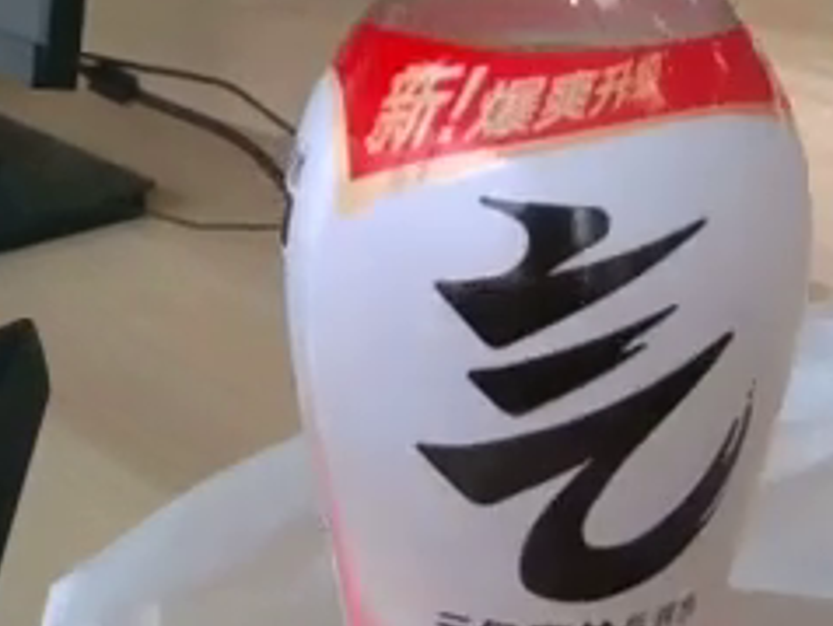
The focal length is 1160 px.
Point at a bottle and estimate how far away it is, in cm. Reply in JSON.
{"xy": [551, 215], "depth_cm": 11.4}
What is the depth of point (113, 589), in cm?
21.1
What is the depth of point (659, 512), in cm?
13.2
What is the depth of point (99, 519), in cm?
34.5
